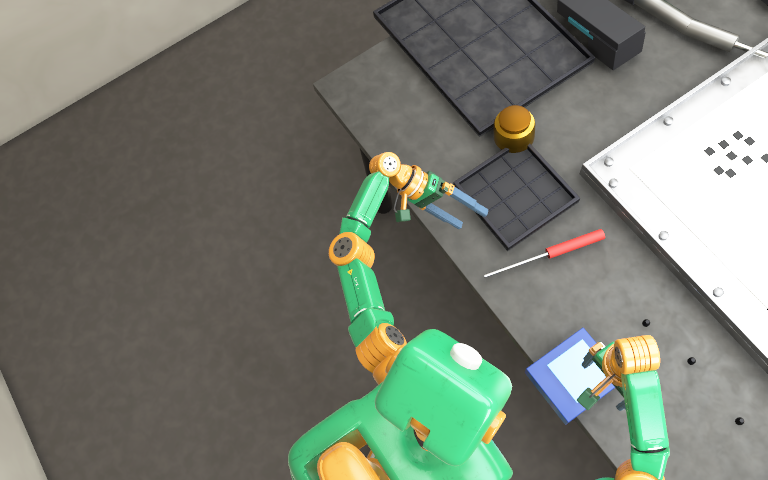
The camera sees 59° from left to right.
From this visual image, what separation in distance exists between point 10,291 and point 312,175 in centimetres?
122.0

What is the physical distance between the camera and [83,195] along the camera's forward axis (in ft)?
8.799

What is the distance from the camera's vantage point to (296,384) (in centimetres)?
230.9

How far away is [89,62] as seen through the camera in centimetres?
275.0

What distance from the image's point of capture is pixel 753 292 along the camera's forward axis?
149.5 centimetres

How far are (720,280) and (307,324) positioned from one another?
1.362 metres

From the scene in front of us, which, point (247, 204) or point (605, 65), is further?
point (247, 204)

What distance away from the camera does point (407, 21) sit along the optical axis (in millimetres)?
1909

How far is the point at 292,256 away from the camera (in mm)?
2493

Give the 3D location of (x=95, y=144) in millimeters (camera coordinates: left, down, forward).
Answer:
(1184, -392, 2770)

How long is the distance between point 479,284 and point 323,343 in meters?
0.910

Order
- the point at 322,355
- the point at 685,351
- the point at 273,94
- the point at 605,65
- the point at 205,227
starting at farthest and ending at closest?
the point at 273,94
the point at 205,227
the point at 322,355
the point at 605,65
the point at 685,351

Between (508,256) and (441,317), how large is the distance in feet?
2.534

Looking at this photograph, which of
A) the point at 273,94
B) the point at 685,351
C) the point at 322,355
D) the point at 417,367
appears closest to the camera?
the point at 417,367

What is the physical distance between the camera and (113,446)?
7.507 ft

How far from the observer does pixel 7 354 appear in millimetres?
2454

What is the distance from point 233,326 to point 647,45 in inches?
63.47

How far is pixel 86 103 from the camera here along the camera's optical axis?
2855 mm

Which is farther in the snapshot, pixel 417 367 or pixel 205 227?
pixel 205 227

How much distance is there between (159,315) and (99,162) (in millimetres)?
733

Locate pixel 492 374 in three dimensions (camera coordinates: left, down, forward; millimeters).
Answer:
(-146, 180, 905)

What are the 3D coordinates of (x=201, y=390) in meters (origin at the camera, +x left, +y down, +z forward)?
(0.631, 0.520, 2.333)
